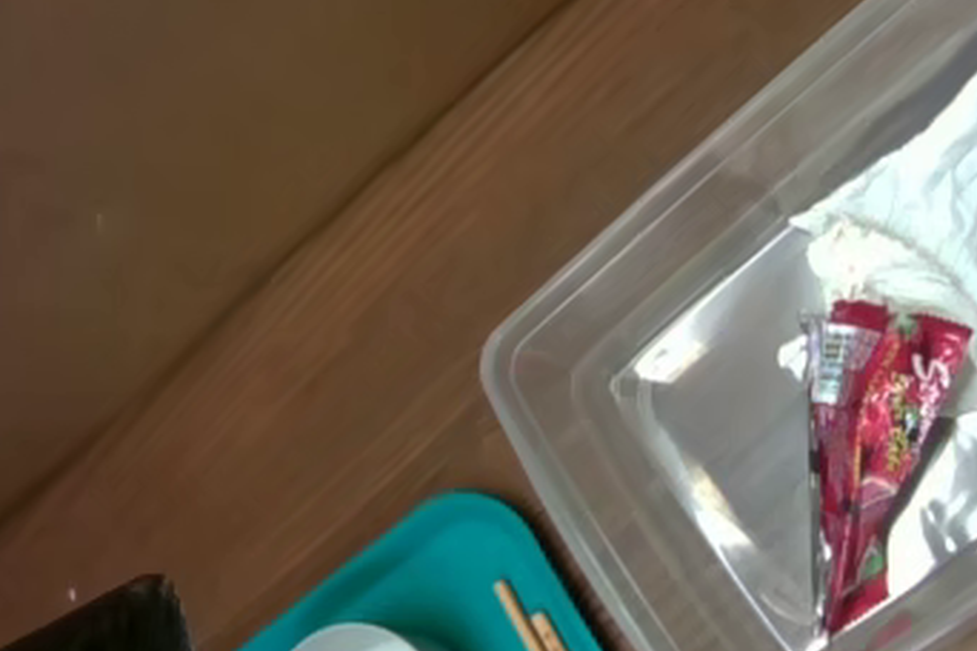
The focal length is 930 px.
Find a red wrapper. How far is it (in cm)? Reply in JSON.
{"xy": [887, 361], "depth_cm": 36.4}
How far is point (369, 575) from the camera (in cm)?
49.7
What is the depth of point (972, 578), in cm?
38.9
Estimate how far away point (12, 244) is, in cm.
44.7
